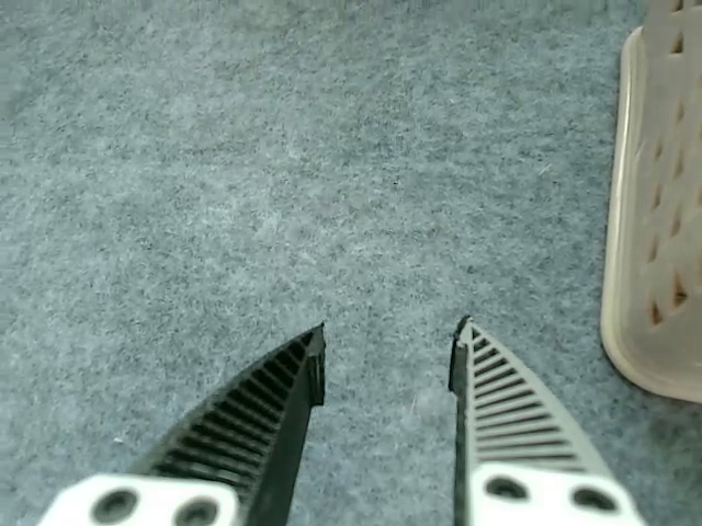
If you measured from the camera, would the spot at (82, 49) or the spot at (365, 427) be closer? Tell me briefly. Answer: It looks like the spot at (365, 427) is nearer.
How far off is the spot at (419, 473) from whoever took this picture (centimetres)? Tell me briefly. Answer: Close to 14.6 centimetres.
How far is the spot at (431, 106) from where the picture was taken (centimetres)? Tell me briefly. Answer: Its depth is about 19.8 centimetres.
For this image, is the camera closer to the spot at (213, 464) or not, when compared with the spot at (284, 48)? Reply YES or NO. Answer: YES
